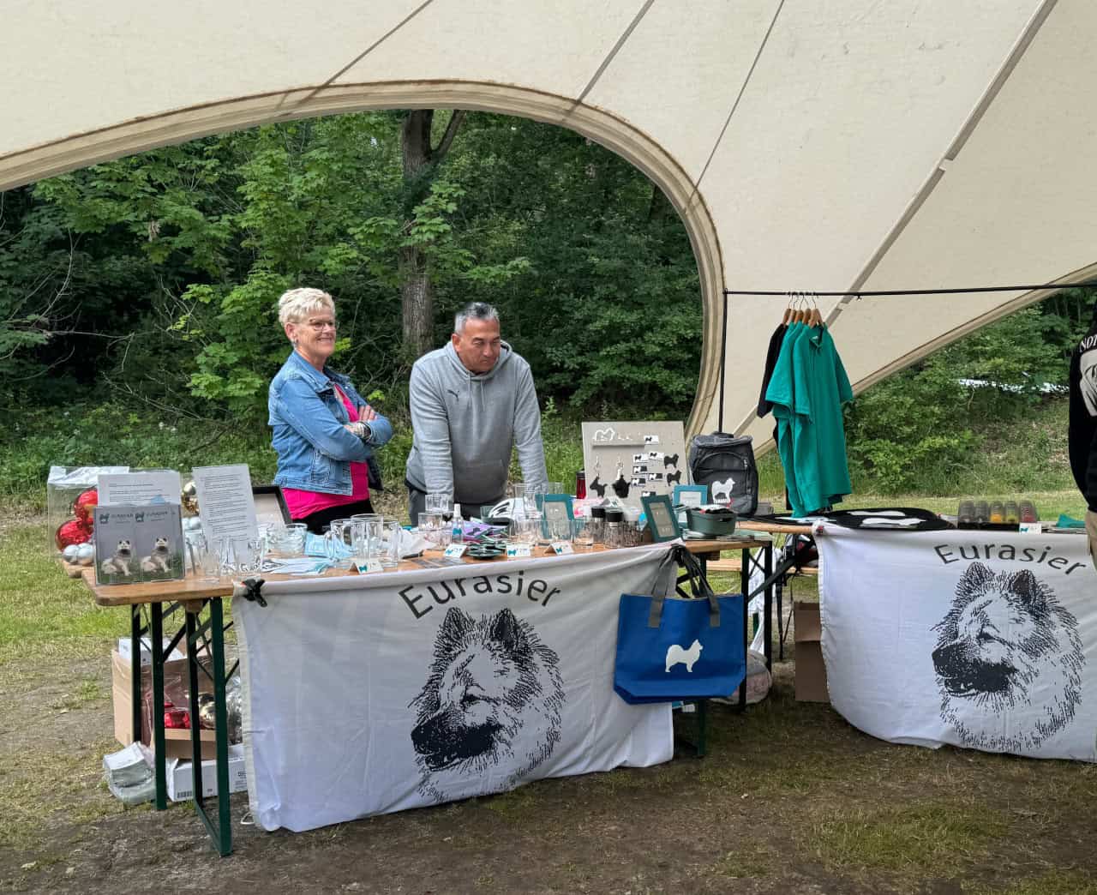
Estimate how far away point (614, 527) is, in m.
3.844
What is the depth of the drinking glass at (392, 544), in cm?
345.3
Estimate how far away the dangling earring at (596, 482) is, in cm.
425.0
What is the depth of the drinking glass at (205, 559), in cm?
320.9
